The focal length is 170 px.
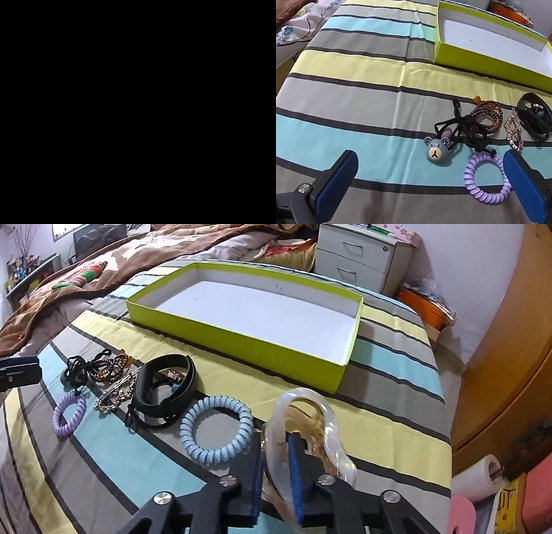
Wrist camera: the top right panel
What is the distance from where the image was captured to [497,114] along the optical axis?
0.618 ft

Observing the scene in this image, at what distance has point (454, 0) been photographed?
0.907 m

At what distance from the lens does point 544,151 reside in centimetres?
17.3

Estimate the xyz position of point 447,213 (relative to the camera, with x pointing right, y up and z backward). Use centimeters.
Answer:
(2.6, -8.7, -12.7)

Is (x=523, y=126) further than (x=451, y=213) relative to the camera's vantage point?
Yes

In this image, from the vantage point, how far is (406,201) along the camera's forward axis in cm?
12.9

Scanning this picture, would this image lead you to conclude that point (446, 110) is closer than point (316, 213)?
No

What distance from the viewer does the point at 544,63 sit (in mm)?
291

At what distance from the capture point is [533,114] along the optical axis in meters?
0.179

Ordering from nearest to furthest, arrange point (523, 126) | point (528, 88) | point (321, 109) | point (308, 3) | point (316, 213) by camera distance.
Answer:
point (316, 213)
point (321, 109)
point (523, 126)
point (528, 88)
point (308, 3)

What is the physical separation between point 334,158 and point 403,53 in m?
0.157

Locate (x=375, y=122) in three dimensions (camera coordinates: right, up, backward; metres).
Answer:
(-0.038, -0.011, -0.165)

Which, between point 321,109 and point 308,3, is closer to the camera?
point 321,109

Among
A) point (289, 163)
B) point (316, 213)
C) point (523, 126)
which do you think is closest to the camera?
point (316, 213)

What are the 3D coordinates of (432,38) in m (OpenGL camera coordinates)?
(0.028, 0.114, -0.253)

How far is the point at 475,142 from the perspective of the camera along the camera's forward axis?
0.157m

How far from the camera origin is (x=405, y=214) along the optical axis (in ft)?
0.403

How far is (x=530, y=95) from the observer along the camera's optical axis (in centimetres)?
20.6

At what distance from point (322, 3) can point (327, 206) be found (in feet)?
1.810

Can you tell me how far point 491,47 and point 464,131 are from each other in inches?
7.56

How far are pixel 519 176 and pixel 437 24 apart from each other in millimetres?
217

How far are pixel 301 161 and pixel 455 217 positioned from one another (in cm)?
14.4

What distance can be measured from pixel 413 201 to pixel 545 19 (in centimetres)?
164.5
